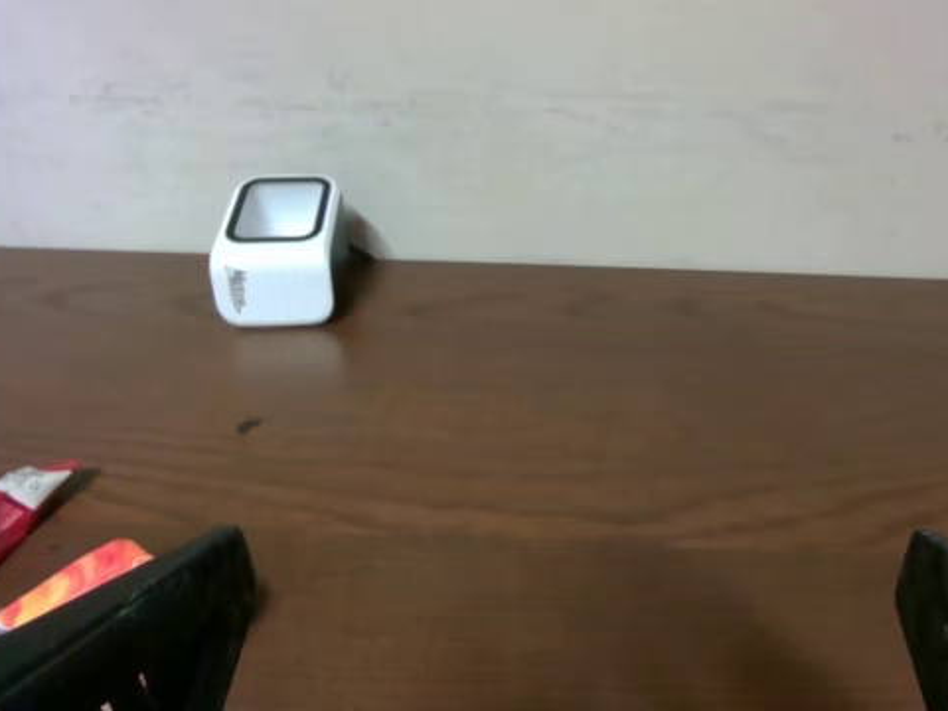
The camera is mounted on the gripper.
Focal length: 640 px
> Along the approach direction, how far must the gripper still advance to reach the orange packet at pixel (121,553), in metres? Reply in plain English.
Only counting the approach direction, the orange packet at pixel (121,553) is forward of the fingertip plane by 0.135 metres.
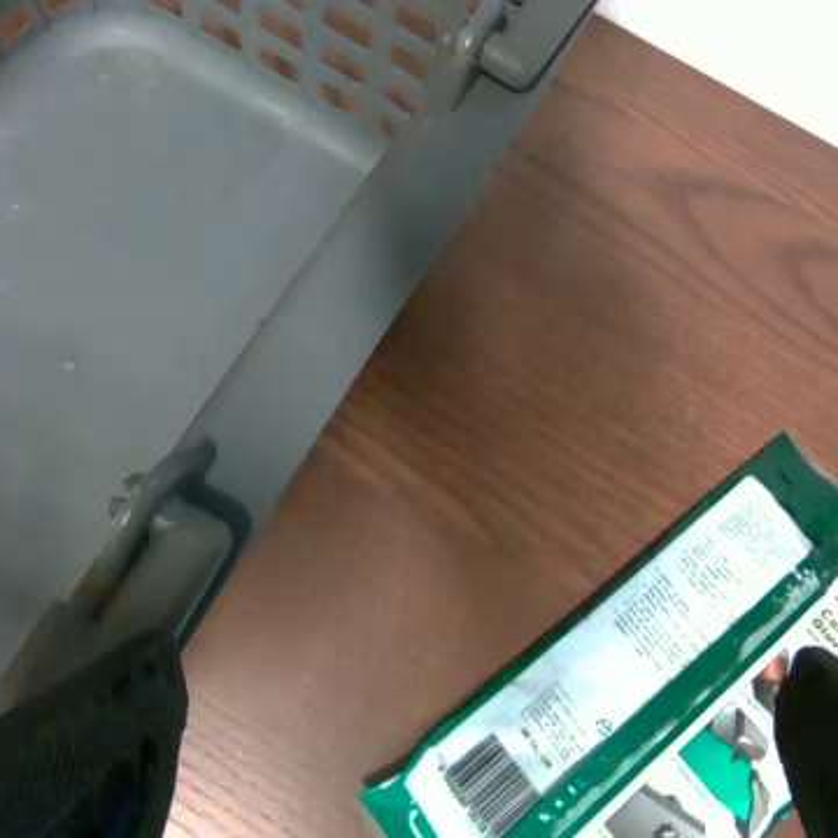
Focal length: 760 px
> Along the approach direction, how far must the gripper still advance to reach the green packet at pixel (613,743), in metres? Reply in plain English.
Only counting the approach direction, the green packet at pixel (613,743) is forward of the fingertip plane by 0.181 metres.
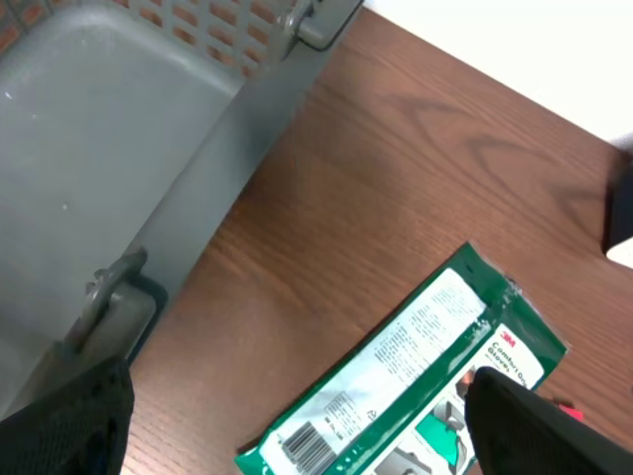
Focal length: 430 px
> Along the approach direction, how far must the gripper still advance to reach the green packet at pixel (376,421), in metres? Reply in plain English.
Only counting the approach direction, the green packet at pixel (376,421) is forward of the fingertip plane by 0.182 metres.
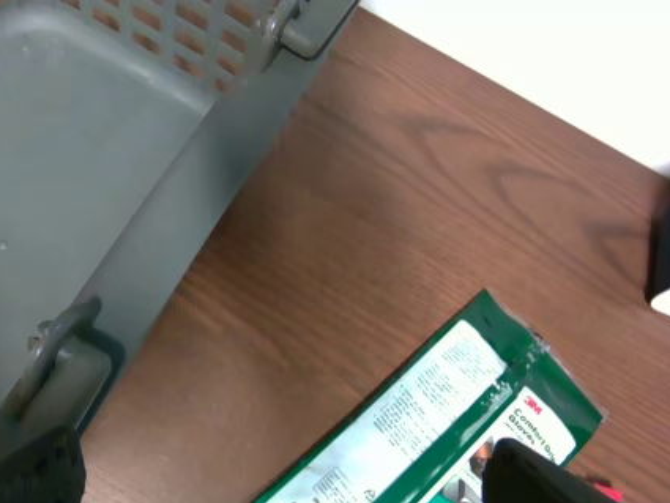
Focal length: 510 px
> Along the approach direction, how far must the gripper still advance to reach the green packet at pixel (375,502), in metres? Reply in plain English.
Only counting the approach direction, the green packet at pixel (375,502) is forward of the fingertip plane by 0.183 metres.
